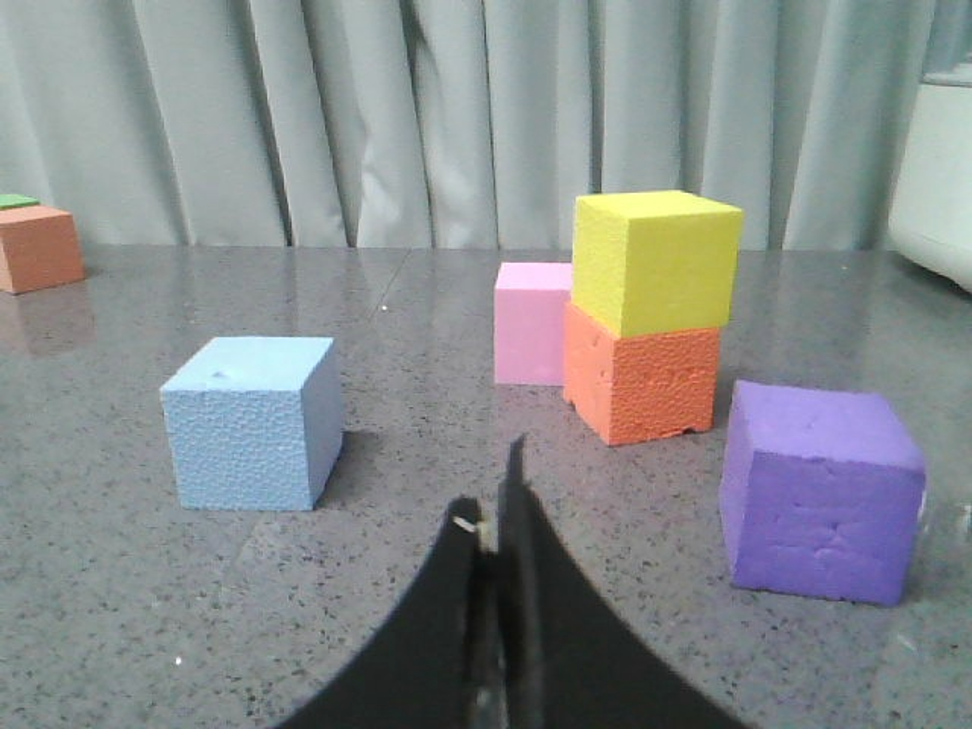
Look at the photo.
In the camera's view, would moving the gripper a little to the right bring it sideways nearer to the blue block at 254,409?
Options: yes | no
no

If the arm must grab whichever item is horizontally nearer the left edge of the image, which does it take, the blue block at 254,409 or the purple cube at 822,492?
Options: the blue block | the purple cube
the blue block

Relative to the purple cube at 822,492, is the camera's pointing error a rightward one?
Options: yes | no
no

